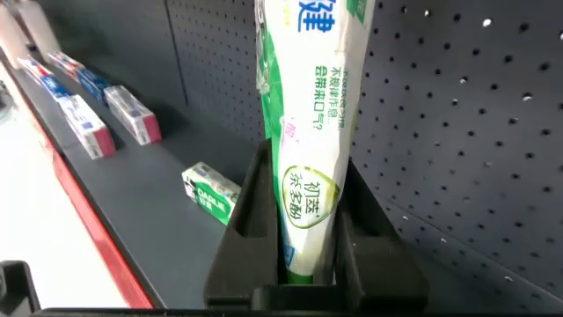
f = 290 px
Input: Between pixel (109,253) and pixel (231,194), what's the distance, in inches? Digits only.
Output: 7.4
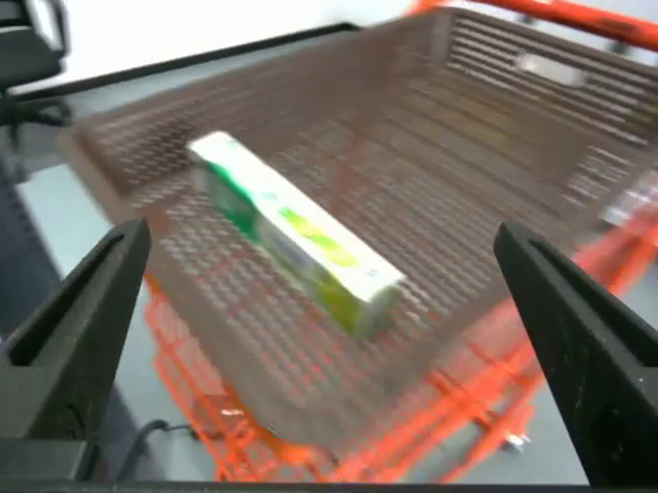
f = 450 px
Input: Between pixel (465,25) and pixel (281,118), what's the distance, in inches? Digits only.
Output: 10.9
